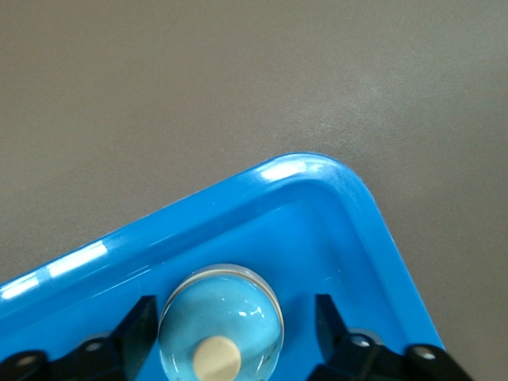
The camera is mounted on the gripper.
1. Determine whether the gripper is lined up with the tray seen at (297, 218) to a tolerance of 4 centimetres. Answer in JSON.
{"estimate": false}
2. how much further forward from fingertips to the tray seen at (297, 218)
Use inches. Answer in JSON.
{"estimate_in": 0.6}
